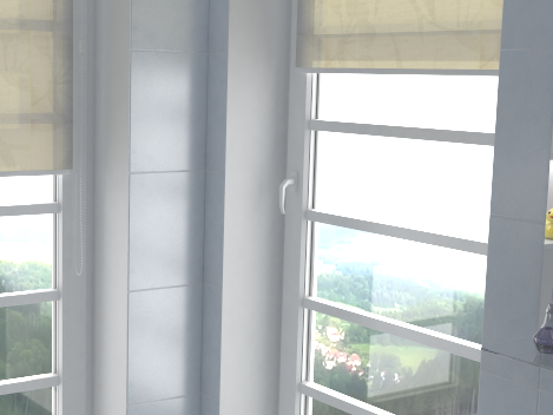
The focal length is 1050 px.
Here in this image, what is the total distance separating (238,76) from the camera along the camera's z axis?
2.93 m

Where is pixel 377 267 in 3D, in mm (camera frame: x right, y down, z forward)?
(266, 157, 2764)

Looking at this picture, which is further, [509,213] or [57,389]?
[57,389]

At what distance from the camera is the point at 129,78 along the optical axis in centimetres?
283

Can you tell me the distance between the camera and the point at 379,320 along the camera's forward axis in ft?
9.06

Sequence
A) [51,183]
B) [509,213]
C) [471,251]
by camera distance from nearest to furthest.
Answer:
[509,213], [471,251], [51,183]

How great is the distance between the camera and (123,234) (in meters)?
2.90

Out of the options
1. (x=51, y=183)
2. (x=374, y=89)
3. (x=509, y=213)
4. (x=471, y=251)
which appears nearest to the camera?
(x=509, y=213)

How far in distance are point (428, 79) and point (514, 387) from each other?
818 mm

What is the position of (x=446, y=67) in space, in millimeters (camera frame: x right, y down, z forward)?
(398, -328, 2494)

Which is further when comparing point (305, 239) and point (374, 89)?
point (305, 239)

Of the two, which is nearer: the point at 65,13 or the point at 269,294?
the point at 65,13

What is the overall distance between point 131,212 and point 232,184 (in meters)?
0.30

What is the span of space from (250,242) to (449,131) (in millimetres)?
745

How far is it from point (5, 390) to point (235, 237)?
79cm

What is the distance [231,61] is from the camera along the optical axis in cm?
291

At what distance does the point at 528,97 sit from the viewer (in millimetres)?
2085

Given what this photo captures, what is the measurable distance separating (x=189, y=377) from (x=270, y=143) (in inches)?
28.7

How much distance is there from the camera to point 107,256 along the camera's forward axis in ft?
9.79

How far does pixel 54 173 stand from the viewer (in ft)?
9.55

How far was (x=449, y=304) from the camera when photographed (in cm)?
257

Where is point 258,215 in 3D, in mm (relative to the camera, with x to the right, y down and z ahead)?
(-52, 23, 3026)

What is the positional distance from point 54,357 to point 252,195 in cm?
75
